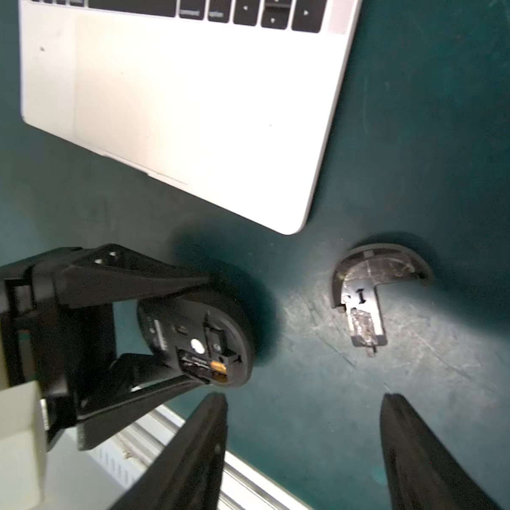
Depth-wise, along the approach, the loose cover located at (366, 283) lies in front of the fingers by 2.7 inches.
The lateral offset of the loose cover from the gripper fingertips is 1.4 inches to the right.
